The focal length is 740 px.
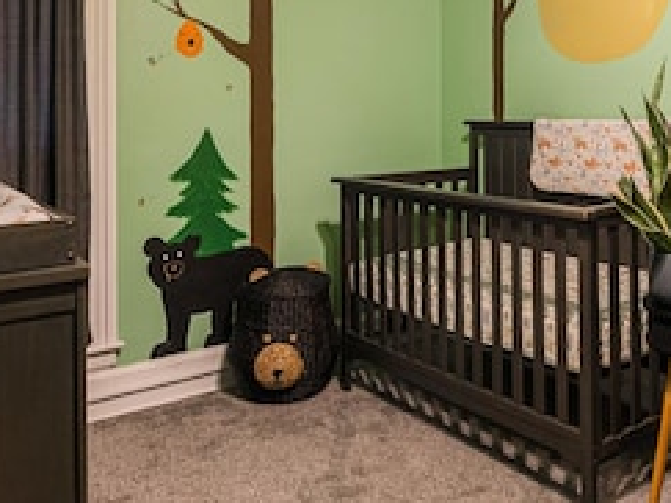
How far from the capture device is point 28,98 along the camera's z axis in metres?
2.89

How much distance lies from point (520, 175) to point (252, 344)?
1.36 m

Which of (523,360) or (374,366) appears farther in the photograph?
(374,366)

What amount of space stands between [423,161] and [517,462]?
1.81 meters

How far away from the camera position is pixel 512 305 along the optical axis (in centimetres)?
239

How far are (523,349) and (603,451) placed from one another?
39 cm

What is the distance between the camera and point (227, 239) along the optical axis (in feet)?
11.3

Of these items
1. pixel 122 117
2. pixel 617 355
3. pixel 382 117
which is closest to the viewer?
pixel 617 355

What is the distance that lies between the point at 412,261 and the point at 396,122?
3.87ft

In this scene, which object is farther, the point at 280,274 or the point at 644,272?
the point at 280,274

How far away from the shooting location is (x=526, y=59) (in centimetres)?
330

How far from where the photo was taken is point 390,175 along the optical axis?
3.51 m

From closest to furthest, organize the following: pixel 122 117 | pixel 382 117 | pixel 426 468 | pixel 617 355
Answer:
pixel 617 355 < pixel 426 468 < pixel 122 117 < pixel 382 117

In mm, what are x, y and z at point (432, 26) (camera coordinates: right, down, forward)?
(522, -1205, 3803)

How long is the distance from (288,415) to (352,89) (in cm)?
152

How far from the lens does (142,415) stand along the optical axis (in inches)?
130

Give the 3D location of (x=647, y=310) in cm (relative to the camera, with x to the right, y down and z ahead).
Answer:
(92, 18, 210)

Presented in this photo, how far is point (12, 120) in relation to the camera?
2.89m

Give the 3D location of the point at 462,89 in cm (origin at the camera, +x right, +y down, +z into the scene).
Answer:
(67, -84, 373)

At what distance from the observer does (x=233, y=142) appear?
340 centimetres

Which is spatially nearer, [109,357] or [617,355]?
[617,355]

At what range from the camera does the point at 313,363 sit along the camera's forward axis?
3255mm

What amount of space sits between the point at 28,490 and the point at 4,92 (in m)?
1.66
